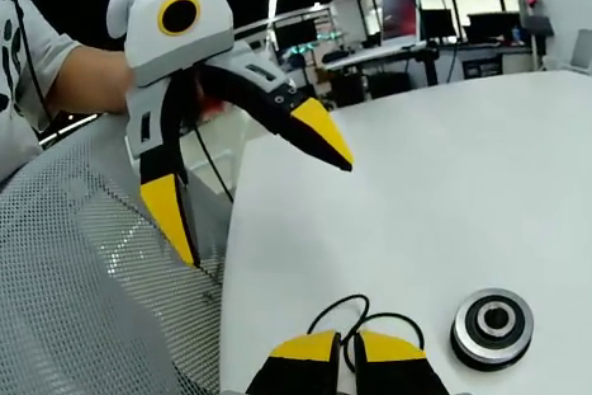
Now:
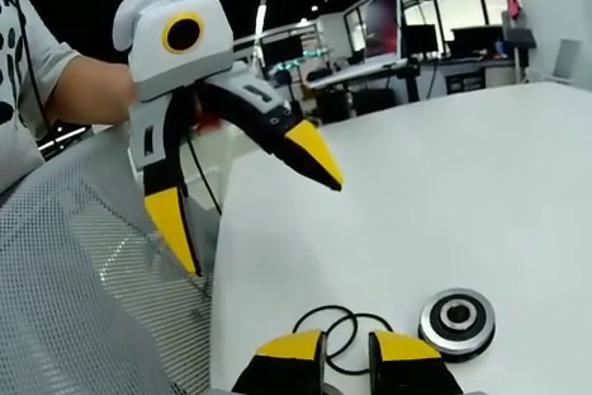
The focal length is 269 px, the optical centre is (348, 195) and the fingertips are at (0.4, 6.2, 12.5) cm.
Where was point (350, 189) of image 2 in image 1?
[364, 173]
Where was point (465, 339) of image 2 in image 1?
[503, 347]
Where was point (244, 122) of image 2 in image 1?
[247, 103]
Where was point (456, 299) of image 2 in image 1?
[494, 301]
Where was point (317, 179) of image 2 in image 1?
[326, 159]
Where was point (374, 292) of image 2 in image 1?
[399, 288]
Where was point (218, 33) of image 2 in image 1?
[216, 13]
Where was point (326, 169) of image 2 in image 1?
[335, 148]
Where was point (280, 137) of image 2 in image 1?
[286, 116]
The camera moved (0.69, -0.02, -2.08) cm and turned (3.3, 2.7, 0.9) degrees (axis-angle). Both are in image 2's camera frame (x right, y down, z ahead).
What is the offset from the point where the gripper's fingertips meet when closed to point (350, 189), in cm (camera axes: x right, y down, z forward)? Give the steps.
Same point in image 1: (364, 173)
Lens distortion: small
Without the rotation = (364, 173) rotated by (-3.3, -2.7, -0.9) degrees = (351, 188)
Shift in x = 351 - 350 = 1 px, too small to triangulate
Estimated depth ≈ 31.2 cm
Right of the camera = (x - centre x) × depth / focal length = (350 - 348) × 31.2 / 269 = 0.2 cm
Down from the camera = (y - centre y) × depth / focal length = (189 - 195) × 31.2 / 269 = -0.7 cm
From the fingertips = (right, down, depth) - fingertips = (0.2, -0.7, 31.2) - (0.4, 6.2, 12.5) = (-0.2, -6.9, 18.7) cm
Between the fingers? no
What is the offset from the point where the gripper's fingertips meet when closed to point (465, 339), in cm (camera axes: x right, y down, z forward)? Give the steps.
Same point in image 1: (503, 347)
Lens distortion: too large to triangulate
Estimated depth ≈ 11.1 cm
Right of the camera ≈ 5.9 cm
Down from the camera ≈ 7.2 cm
From the fingertips = (right, down, depth) - fingertips = (5.9, 7.2, 11.1) - (0.4, 6.2, 12.5) = (5.5, 1.0, -1.4) cm
Between the fingers? no
